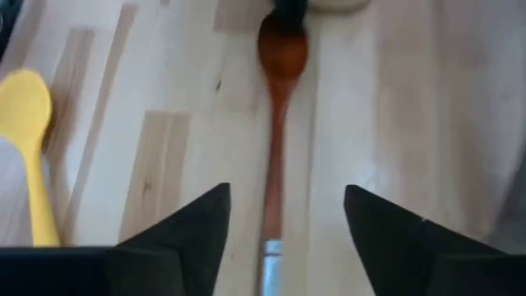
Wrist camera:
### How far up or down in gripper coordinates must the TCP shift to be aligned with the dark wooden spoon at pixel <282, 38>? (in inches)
Move 2.5 inches up.

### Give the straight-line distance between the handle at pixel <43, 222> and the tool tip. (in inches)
7.2 inches.

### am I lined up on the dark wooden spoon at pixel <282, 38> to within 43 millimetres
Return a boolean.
False

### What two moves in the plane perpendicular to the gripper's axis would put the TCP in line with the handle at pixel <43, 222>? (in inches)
It's 6.4 inches left and 2.2 inches down.

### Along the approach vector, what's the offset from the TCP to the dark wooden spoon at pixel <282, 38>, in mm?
About 132 millimetres along the axis.

